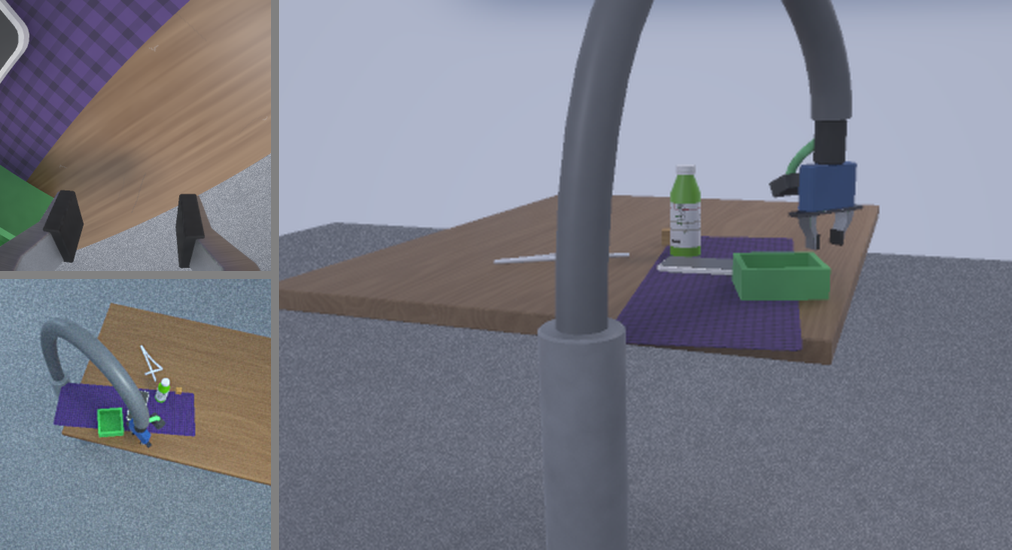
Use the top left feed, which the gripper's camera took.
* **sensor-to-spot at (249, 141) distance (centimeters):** 11
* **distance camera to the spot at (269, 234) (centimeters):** 145
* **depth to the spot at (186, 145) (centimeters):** 12
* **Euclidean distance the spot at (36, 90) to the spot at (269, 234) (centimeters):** 189
